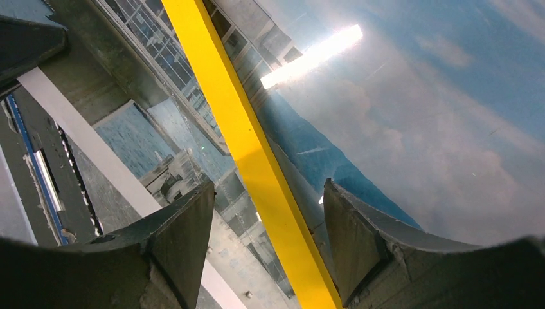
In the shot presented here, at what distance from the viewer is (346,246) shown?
104 millimetres

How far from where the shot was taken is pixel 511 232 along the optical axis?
12.6 cm

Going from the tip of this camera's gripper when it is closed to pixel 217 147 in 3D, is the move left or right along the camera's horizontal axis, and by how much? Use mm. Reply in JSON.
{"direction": "left", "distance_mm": 35}

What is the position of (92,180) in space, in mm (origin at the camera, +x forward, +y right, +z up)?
(264, -171, -24)

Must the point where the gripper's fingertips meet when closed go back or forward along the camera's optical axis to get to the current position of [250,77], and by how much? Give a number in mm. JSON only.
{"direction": "forward", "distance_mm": 21}

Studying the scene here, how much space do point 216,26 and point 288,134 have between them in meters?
0.083

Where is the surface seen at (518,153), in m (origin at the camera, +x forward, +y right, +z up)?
(0.120, 0.108, 0.001)

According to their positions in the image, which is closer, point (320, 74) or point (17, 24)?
point (320, 74)

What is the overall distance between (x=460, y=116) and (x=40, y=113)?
1.196 feet

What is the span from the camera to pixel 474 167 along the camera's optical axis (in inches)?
5.03

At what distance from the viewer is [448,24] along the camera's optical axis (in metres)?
0.124

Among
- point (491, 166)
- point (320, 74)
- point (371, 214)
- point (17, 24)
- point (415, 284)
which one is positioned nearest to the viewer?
point (415, 284)

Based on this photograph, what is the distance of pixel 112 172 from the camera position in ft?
0.683

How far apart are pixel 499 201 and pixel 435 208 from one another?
0.026 meters

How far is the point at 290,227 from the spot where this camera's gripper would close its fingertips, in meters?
0.026

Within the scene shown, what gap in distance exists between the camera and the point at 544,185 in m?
0.118

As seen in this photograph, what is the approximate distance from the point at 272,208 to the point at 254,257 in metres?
0.054

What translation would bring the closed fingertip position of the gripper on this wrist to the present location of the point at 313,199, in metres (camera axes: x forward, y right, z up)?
(0.015, 0.027, -0.009)

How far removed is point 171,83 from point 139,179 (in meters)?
0.077

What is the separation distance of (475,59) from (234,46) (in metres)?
0.126

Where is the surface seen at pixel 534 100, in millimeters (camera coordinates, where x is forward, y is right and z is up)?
(116, 110, 23)

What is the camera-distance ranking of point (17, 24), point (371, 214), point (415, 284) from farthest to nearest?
point (17, 24) > point (371, 214) > point (415, 284)

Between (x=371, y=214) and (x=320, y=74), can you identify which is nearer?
(x=371, y=214)

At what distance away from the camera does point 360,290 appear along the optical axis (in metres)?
0.088

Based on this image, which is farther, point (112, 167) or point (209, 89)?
point (112, 167)

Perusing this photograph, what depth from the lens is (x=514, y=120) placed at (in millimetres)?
119

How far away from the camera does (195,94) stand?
0.190m
